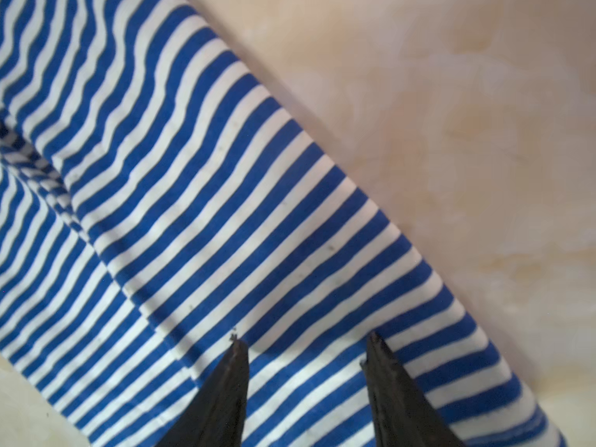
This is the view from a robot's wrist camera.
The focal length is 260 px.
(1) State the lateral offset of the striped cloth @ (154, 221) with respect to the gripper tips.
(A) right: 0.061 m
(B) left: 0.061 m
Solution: (B) left: 0.061 m
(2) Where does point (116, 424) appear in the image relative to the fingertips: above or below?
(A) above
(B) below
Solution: (B) below
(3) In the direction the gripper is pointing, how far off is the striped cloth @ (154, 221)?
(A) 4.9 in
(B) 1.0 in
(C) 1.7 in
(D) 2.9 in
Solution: (B) 1.0 in
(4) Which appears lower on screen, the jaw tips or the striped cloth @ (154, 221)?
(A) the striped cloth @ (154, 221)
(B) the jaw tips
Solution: (B) the jaw tips
